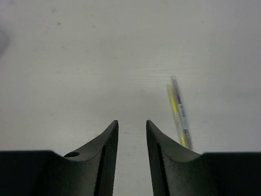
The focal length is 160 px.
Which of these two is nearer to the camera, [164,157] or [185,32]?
[164,157]

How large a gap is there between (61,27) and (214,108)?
33.0 cm

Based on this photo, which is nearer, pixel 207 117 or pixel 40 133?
pixel 207 117

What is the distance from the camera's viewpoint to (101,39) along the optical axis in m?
0.303

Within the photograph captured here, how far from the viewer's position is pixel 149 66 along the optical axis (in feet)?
0.980

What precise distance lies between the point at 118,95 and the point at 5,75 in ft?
0.800

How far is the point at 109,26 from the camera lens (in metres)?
0.299

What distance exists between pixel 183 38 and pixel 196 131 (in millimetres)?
172

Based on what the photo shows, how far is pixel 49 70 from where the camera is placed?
0.319 meters

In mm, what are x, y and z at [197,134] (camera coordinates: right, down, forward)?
(120, 64, 301)

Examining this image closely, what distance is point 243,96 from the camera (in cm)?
28.7

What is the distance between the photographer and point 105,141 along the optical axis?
94mm

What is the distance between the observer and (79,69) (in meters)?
0.312

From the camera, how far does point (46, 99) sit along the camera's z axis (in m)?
0.325

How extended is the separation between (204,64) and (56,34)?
0.288 m

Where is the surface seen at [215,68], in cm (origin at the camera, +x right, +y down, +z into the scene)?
(14.7, -5.8, 28.7)

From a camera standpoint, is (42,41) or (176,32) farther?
(42,41)
